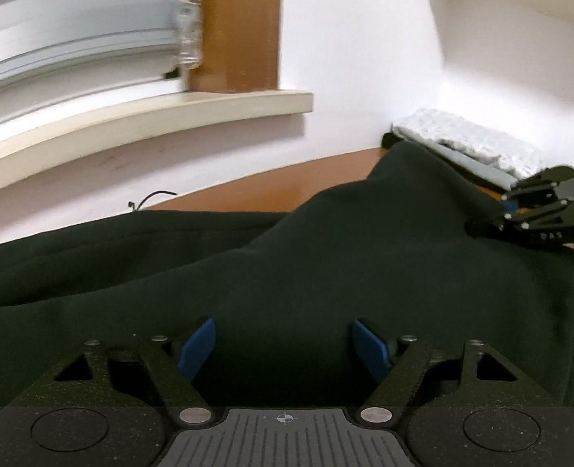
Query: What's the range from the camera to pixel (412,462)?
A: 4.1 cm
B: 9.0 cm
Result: A
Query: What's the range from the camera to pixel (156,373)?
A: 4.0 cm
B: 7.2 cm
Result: B
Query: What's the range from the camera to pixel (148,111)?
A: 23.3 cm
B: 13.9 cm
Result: A
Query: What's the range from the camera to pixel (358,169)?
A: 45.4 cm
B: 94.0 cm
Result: A
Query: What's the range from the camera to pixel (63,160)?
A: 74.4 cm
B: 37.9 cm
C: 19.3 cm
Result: C
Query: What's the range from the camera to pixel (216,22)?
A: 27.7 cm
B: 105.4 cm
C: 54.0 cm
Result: A
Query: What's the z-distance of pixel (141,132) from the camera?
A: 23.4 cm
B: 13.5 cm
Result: A
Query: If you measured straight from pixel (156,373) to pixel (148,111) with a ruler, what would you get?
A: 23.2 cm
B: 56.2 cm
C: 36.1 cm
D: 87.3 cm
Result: A
